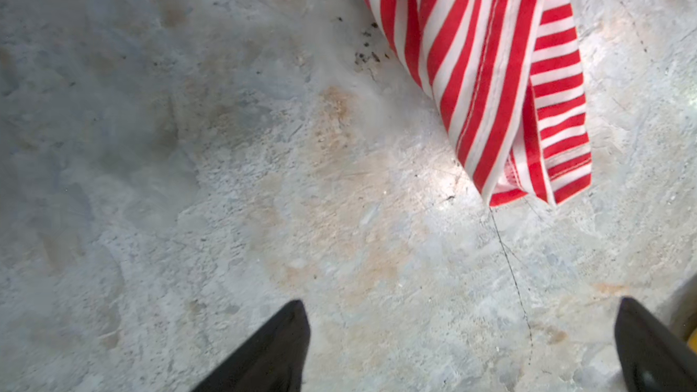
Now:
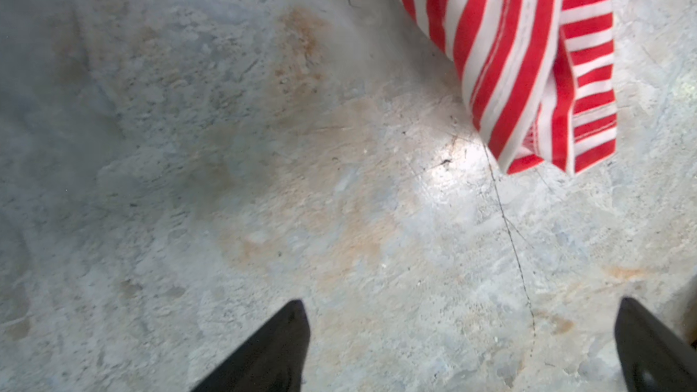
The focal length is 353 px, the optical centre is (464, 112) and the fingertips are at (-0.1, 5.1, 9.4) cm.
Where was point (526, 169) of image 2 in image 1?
[510, 202]
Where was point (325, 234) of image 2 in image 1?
[352, 260]
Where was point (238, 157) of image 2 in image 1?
[285, 200]
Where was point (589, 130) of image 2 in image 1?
[567, 167]
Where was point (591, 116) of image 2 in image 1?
[569, 156]
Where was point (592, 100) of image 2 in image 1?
[569, 142]
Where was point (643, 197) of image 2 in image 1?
[622, 221]
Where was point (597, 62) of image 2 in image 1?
[571, 112]
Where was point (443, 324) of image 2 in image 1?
[451, 336]
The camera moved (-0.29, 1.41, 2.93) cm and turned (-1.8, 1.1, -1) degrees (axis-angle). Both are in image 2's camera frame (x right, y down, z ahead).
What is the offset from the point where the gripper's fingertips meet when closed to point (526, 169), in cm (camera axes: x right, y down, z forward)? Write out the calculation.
Match in image 1: (510, 202)
Lens distortion: small, but non-square pixels can throw off triangulation
Estimated depth ≈ 14.8 cm
Right of the camera ≈ 2.6 cm
Down from the camera ≈ 2.2 cm
From the fingertips = (right, down, depth) - fingertips = (2.6, 2.2, 14.8) - (-0.1, 5.1, 9.4) = (2.7, -2.9, 5.4) cm
Between the fingers? no
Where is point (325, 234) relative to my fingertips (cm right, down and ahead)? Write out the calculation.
Match in image 1: (352, 260)
Lens distortion: small
Corrected for the turn = (352, 260) rotated by (1.8, -1.1, 1) degrees = (343, 246)
Disparity in x = 343 - 325 = 18 px
Pixels from centre = 343 - 464 = -121 px
Depth = (focal length * move right - pixels from centre * move ahead) / disparity = (353 * (-0.29) - (-121) * 2.93) / 18 = (-102.37 - (-354.53)) / 18 = 252.16 / 18 = 14.0 cm
Right of the camera ≈ -5.5 cm
Down from the camera ≈ 4.6 cm
From the fingertips = (right, down, depth) - fingertips = (-5.5, 4.6, 14.0) - (-0.1, 5.1, 9.4) = (-5.4, -0.5, 4.6) cm
Between the fingers? no
